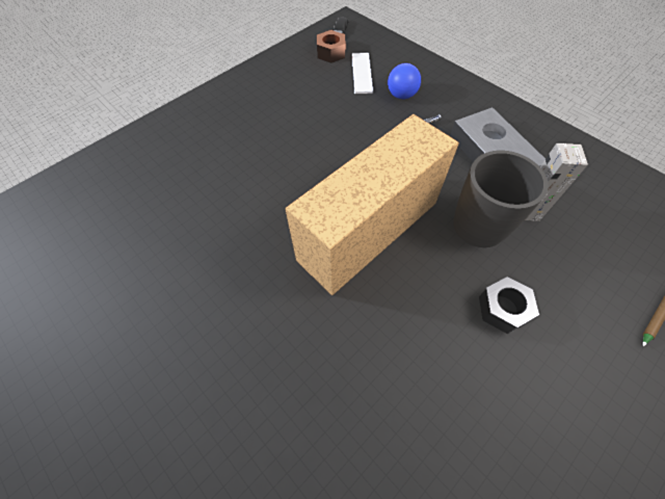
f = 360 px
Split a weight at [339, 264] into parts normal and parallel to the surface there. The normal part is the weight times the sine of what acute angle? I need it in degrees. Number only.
0

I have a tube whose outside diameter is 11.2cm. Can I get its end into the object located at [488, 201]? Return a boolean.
False

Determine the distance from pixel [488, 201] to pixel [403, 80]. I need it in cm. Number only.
21.6

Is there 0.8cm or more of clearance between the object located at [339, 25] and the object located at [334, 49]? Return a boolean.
True

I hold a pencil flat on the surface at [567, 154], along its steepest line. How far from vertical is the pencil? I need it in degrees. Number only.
90

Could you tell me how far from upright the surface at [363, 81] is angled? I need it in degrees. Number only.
90

